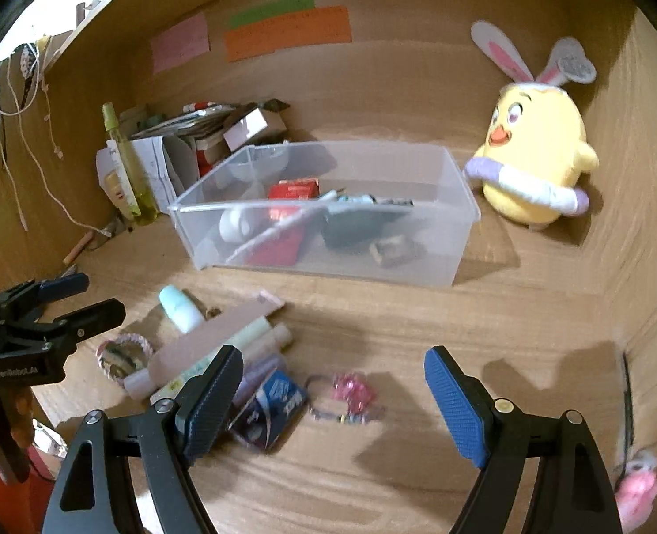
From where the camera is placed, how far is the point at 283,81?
35.3cm

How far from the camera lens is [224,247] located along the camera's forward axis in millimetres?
241

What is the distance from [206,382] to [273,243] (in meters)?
0.16

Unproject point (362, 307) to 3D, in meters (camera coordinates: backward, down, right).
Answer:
(-0.210, 0.032, 0.026)

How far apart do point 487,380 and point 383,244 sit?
0.12m

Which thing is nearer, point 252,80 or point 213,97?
point 252,80

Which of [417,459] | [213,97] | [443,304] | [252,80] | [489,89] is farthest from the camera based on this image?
[213,97]

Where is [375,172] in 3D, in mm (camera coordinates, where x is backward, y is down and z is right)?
(-316, -115, 56)

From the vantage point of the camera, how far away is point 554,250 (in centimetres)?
23.5

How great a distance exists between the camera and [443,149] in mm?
274

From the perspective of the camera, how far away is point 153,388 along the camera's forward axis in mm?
152

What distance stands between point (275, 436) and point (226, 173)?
0.28 metres

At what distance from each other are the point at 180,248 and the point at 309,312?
0.669ft

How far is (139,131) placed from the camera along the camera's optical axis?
38.7cm

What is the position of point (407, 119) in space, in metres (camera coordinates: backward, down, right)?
(-0.349, -0.220, 0.115)

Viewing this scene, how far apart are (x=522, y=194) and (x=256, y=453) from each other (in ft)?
0.98

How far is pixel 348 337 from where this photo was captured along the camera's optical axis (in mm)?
190

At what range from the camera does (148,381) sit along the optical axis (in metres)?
0.15

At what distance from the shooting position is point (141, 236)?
13.82 inches

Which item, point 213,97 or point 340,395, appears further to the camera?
point 213,97

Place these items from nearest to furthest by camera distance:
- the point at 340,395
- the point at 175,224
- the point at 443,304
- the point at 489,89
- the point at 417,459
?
the point at 417,459 → the point at 340,395 → the point at 443,304 → the point at 175,224 → the point at 489,89

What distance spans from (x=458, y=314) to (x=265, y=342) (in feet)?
0.48

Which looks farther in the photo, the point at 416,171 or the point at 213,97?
the point at 213,97
